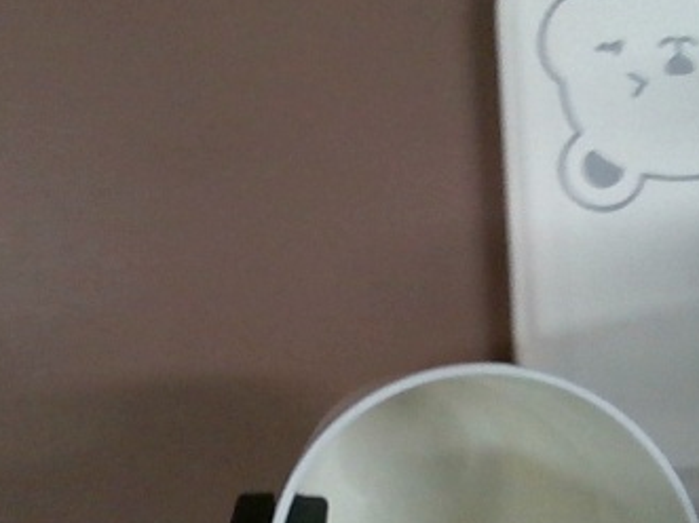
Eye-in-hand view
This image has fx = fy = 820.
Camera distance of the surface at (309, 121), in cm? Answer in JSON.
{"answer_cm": 29.5}
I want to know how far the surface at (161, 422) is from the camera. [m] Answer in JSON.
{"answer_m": 0.292}
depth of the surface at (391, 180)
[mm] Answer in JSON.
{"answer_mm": 297}
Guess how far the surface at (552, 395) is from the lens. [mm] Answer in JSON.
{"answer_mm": 165}
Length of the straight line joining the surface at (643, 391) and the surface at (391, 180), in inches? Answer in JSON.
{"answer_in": 4.7}
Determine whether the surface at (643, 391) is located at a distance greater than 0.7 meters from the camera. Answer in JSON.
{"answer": false}
